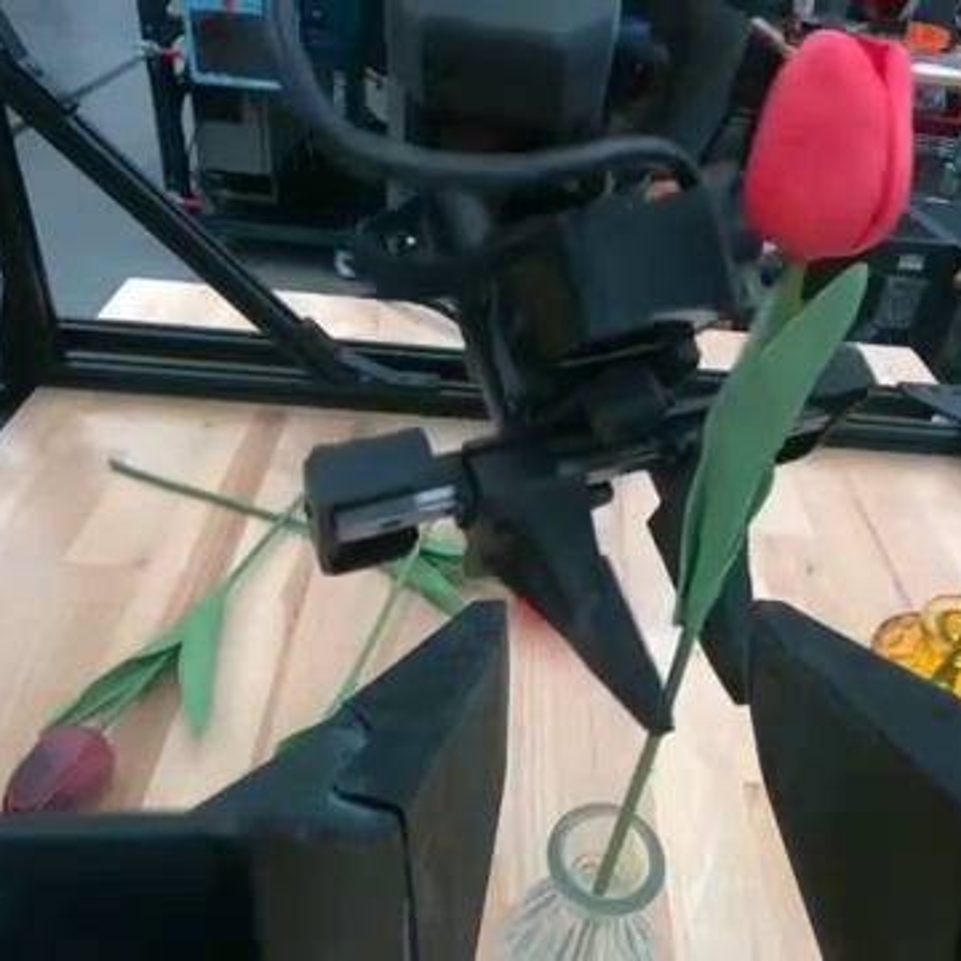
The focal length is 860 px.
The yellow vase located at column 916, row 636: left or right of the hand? Right
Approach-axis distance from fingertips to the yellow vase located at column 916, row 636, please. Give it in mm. 258 millimeters
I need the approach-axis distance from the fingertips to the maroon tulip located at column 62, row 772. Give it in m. 0.198 meters
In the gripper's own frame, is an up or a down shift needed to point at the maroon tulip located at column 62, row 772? Down
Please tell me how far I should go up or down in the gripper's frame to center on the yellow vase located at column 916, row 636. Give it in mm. Down: 154 millimeters
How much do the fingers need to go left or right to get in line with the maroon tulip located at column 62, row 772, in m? Left: 0.217 meters
